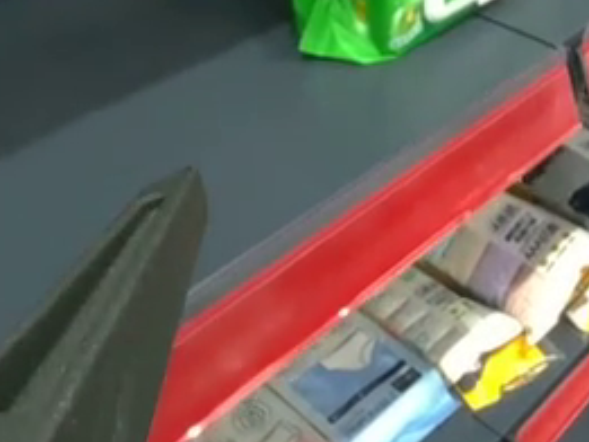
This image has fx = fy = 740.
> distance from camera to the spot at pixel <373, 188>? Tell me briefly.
33.4cm.
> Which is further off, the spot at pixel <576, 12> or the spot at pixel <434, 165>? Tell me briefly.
Probably the spot at pixel <576, 12>.
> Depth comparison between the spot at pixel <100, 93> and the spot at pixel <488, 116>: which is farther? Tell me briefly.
The spot at pixel <100, 93>, it's more distant.
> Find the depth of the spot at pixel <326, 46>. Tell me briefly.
About 40.8cm from the camera.
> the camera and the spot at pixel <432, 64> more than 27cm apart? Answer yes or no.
Yes.
